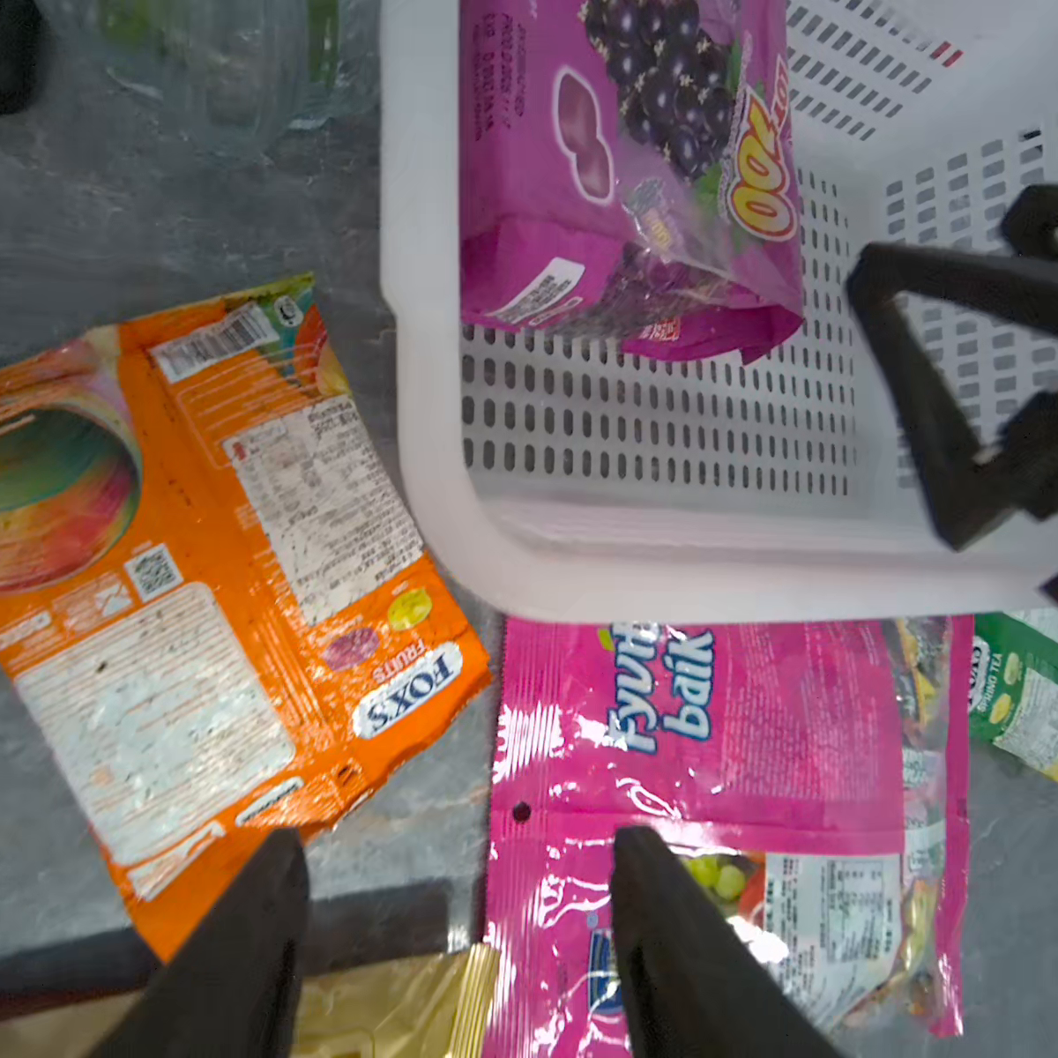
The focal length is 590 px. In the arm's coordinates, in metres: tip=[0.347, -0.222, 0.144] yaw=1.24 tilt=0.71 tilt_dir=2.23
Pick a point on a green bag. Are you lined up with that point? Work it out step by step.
Green bag: pixel (1039, 705)
Spot straight below the gripper: (313, 725)
Gap right in the picture ≈ 0.429 m
Gap up in the picture ≈ -0.028 m, after correcting for the viewing angle (in raw pixels, the point is above the landing spot)
Picture right, in the arm's axes = (cos(yaw), sin(yaw)) = (cos(1.24), sin(1.24)) = (0.325, 0.946)
Picture up, in the arm's axes = (-sin(yaw), cos(yaw)) = (-0.946, 0.325)
Move = gap right * picture right + gap up * picture up = 0.429 * (0.325, 0.946) + (-0.028) * (-0.946, 0.325) = (0.166, 0.397) m
New position = tip + move = (0.347, -0.222) + (0.166, 0.397) = (0.513, 0.175) m
Distance to move = sqrt(0.166^2 + 0.397^2) = 0.430 m
Lined up (within 0.02 m)? 0.430 >= 0.02, so no
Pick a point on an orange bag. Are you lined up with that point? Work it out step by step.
Orange bag: pixel (187, 597)
Spot straight below the gripper: (313, 725)
Gap right in the picture ≈ -0.038 m
Gap up in the picture ≈ 0.038 m
Picture right, in the arm's axes = (cos(yaw), sin(yaw)) = (cos(1.24), sin(1.24)) = (0.325, 0.946)
Picture up, in the arm's axes = (-sin(yaw), cos(yaw)) = (-0.946, 0.325)
Move = gap right * picture right + gap up * picture up = -0.038 * (0.325, 0.946) + 0.038 * (-0.946, 0.325) = (-0.048, -0.024) m
New position = tip + move = (0.347, -0.222) + (-0.048, -0.024) = (0.299, -0.246) m
Distance to move = sqrt((-0.048)^2 + (-0.024)^2) = 0.054 m
Lined up (within 0.02 m)? 0.054 >= 0.02, so no
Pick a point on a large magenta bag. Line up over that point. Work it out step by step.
Large magenta bag: pixel (726, 777)
Spot straight below the gripper: (313, 725)
Gap right in the picture ≈ 0.167 m
Gap up in the picture ≈ -0.033 m
Picture right, in the arm's axes = (cos(yaw), sin(yaw)) = (cos(1.24), sin(1.24)) = (0.325, 0.946)
Picture up, in the arm's axes = (-sin(yaw), cos(yaw)) = (-0.946, 0.325)
Move = gap right * picture right + gap up * picture up = 0.167 * (0.325, 0.946) + (-0.033) * (-0.946, 0.325) = (0.085, 0.147) m
New position = tip + move = (0.347, -0.222) + (0.085, 0.147) = (0.432, -0.075) m
Distance to move = sqrt(0.085^2 + 0.147^2) = 0.170 m
Lined up to begin with (within 0.02 m)? 0.170 >= 0.02, so no
